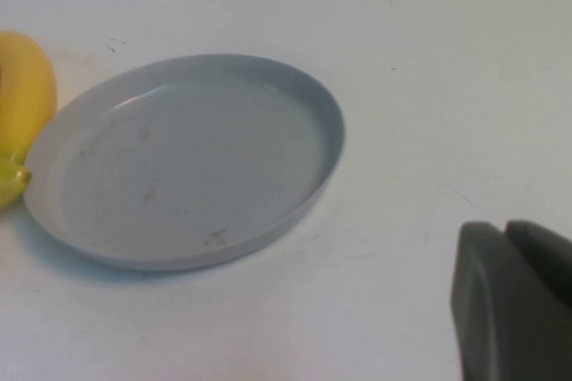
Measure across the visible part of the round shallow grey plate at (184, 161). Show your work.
Actual size ≈ 18.1 cm
Opposite edges: (26, 162), (337, 162)
Size in the image = 337 - 26 = 311 px
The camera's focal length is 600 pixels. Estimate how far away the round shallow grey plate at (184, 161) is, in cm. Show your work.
Depth = focal length * actual size / size in the image = 600 * 18.1 / 311 = 34.9 cm
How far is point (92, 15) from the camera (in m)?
0.541
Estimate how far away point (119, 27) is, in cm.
51.7
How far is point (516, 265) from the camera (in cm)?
9.6
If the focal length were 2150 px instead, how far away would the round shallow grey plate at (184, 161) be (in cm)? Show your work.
Depth = focal length * actual size / size in the image = 2150 * 18.1 / 311 = 125.1 cm
